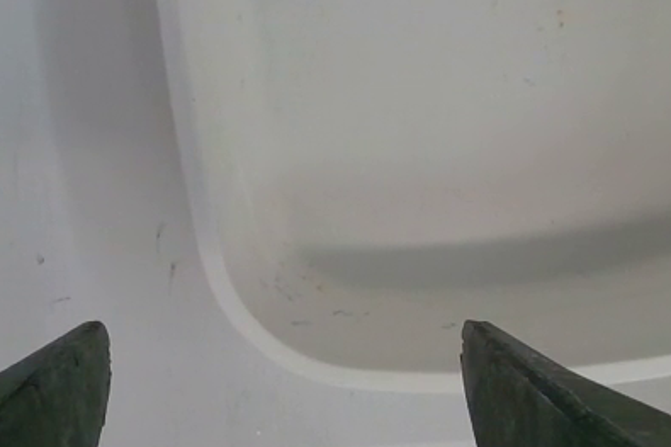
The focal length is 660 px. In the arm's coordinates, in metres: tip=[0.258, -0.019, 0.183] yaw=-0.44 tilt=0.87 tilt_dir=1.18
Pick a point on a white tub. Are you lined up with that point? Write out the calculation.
White tub: at (505, 85)
Where the gripper would land if lowered straight down: (310, 294)
Gap right in the image ≈ 0.092 m
Gap up in the image ≈ 0.096 m
Image right, in the arm's axes = (cos(yaw), sin(yaw)) = (cos(-0.44), sin(-0.44)) = (0.905, -0.426)
Image up, in the arm's axes = (-sin(yaw), cos(yaw)) = (0.426, 0.905)
Move = gap right × image right + gap up × image up = 0.092 × (0.905, -0.426) + 0.096 × (0.426, 0.905) = (0.124, 0.048) m
Target = tip + move = (0.258, -0.019) + (0.124, 0.048) = (0.382, 0.029) m
Length of the move = √(0.124² + 0.048²) = 0.133 m
Lined up (within 0.02 m)? 0.133 ≥ 0.02, so no
